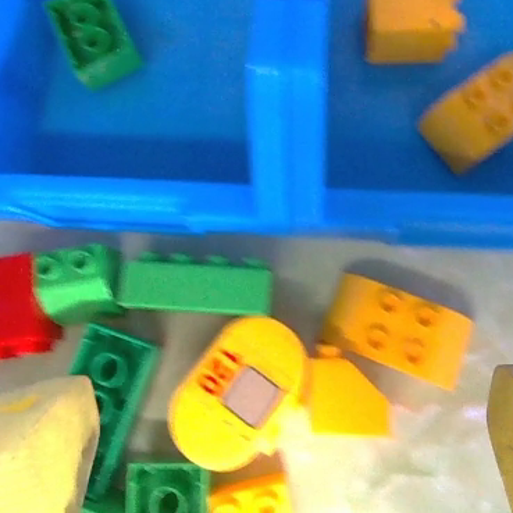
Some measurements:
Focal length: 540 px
The yellow square brick located at 505,98, left or right of the fingertips, and how much? -> 4.0 inches to the right
Relative to my fingertips, how far to the side is the square yellow-orange brick located at 414,21? -> 2.4 inches to the right
how far is the hand from the green brick located at 100,49 at the finger tips -> ~8.8 inches
In the camera's picture, would you move the gripper up or down to point at the square yellow-orange brick located at 414,21? -> up
How far into the scene is the square yellow-orange brick located at 414,21, counting from the camera? -> ~9.9 inches
Determine the axial distance between the fingertips and the yellow square brick located at 505,98. -> ~6.9 inches
